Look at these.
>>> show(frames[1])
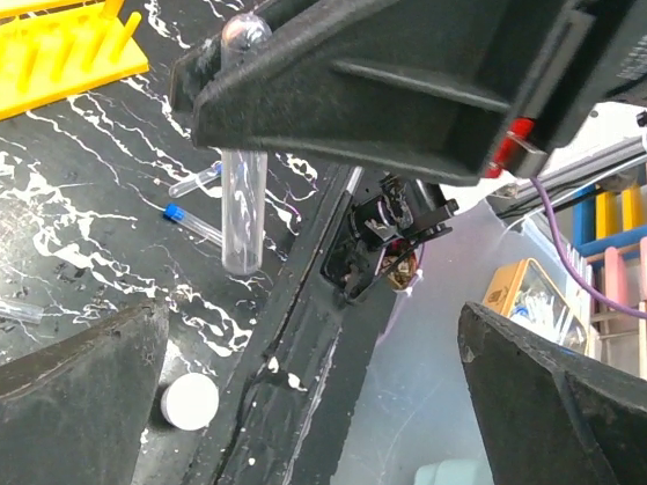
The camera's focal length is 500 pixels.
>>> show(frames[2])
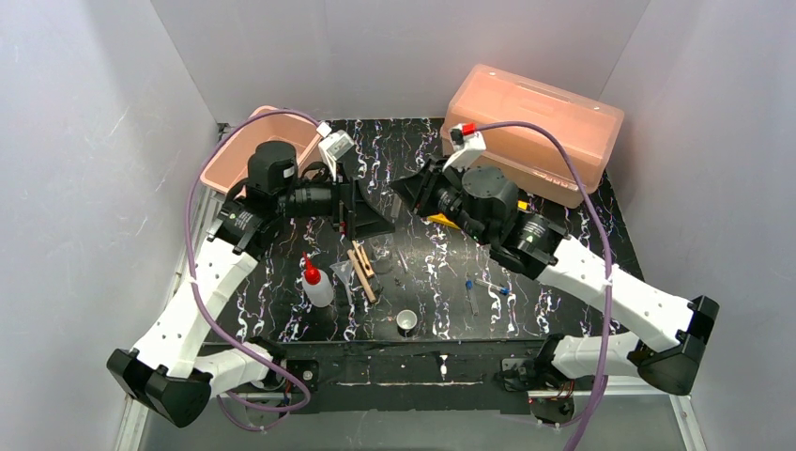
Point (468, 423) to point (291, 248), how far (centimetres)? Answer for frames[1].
34.3 cm
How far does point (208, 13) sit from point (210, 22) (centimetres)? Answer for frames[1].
1.5 cm
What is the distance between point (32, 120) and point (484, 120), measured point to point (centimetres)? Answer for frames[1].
44.1 cm
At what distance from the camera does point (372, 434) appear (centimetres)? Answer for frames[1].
56.5 cm
